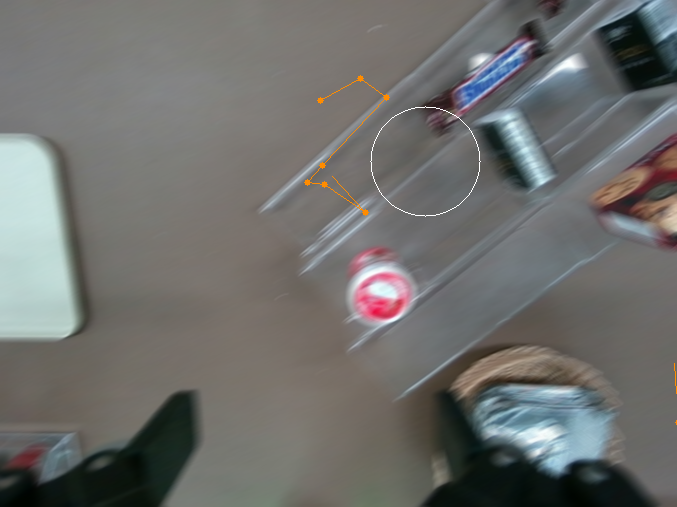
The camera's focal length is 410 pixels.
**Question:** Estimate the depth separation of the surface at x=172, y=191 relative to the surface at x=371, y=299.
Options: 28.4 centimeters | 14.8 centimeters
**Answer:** 14.8 centimeters

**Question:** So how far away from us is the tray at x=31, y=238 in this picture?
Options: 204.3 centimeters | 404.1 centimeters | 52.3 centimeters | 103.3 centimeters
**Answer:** 52.3 centimeters

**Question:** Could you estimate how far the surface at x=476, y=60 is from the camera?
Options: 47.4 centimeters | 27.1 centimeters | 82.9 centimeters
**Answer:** 47.4 centimeters

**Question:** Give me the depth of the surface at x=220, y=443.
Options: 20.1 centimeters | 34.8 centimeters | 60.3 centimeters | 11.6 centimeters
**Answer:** 60.3 centimeters

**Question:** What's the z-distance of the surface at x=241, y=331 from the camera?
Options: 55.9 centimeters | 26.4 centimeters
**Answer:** 55.9 centimeters

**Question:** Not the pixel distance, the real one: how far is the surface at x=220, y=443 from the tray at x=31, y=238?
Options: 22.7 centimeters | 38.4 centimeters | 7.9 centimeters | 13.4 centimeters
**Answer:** 38.4 centimeters

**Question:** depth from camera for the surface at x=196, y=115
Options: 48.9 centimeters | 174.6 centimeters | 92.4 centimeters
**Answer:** 48.9 centimeters

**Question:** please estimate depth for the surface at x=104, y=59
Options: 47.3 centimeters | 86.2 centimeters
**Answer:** 47.3 centimeters

